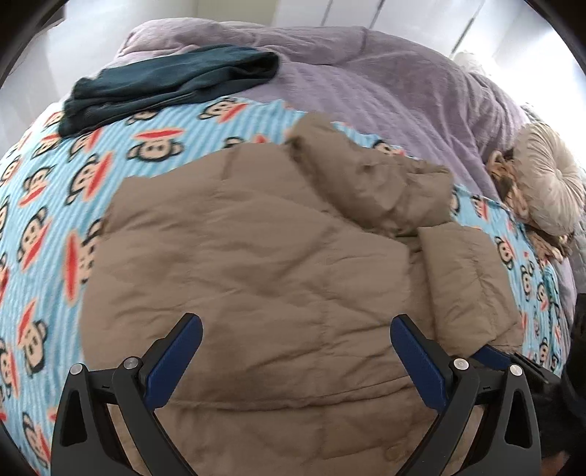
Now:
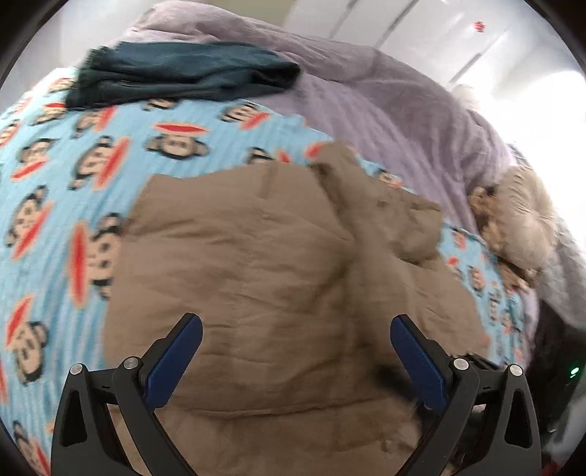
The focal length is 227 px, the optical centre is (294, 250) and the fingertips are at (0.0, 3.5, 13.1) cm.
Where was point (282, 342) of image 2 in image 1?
[237, 327]
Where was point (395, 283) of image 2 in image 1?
[386, 254]
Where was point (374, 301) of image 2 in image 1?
[357, 278]
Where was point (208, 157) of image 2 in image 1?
[183, 154]
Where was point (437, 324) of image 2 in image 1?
[454, 304]
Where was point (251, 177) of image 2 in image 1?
[213, 162]
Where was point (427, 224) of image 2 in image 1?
[433, 188]
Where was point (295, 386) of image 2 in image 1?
[262, 380]
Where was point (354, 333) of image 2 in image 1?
[333, 317]
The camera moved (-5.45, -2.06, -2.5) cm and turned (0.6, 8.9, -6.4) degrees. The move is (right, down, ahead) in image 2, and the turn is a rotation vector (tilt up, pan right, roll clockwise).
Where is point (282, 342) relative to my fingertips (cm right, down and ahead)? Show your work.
In image 1: (237, 327)
Lens distortion: small
With the camera's turn undone = (237, 327) rotated by (-0.6, -8.9, 6.4) degrees = (188, 325)
Shift in x = 188 - 282 = -94 px
Pixels from centre = 188 - 294 = -106 px
Depth = (focal length * move right - pixels from centre * move ahead) / shift = (227 * (-5.45) - (-106) * (-2.5)) / (-94) = (-1237.15 - 265) / (-94) = -1502.15 / (-94) = 16.0 cm
Right of the camera ~ -0.9 cm
Down from the camera ~ 6.9 cm
From the fingertips = (right, down, depth) - fingertips = (-0.9, 6.9, 16.0) - (0.0, 3.5, 13.1) = (-0.9, 3.4, 2.9) cm
Between the fingers? no
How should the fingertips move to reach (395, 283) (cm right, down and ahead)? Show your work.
In image 1: (386, 254)
Lens distortion: too large to triangulate
Depth by eye ~ 21.3 cm
Right of the camera ~ 10.2 cm
Down from the camera ~ 3.4 cm
From the fingertips = (right, down, depth) - fingertips = (10.2, 3.4, 21.3) - (0.0, 3.5, 13.1) = (10.2, -0.1, 8.2) cm
Between the fingers? no
